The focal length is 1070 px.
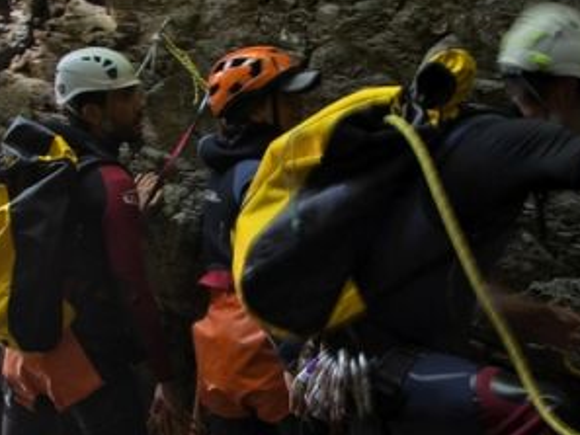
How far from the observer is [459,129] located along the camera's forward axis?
3.11 metres

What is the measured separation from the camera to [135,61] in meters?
6.21

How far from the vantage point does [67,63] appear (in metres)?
5.31

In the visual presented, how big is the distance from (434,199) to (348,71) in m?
2.45

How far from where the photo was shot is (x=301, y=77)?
14.7 ft

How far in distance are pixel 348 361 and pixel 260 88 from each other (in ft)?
4.96

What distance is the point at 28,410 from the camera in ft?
18.1

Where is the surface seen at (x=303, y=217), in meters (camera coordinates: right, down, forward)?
(0.04, 0.00, 3.20)

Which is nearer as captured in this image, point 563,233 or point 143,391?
point 563,233

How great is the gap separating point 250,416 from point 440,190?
217 centimetres

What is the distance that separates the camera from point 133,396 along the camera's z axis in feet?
17.7

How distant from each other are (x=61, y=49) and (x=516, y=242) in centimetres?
305

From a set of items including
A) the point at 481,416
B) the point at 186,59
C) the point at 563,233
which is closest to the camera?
the point at 481,416

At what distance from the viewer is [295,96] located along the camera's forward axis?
179 inches

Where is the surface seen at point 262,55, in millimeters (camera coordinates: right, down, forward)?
(-111, -661, 4495)

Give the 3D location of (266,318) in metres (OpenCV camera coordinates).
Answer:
(-0.07, 0.31, 3.30)

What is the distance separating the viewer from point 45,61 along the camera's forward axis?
6.53 metres

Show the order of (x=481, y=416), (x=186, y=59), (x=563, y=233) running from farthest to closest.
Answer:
(x=186, y=59) > (x=563, y=233) > (x=481, y=416)

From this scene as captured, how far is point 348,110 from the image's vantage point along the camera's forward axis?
10.5 ft

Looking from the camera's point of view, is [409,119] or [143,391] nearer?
[409,119]

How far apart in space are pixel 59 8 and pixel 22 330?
2.41 metres

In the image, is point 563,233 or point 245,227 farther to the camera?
point 563,233

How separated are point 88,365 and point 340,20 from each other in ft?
6.90
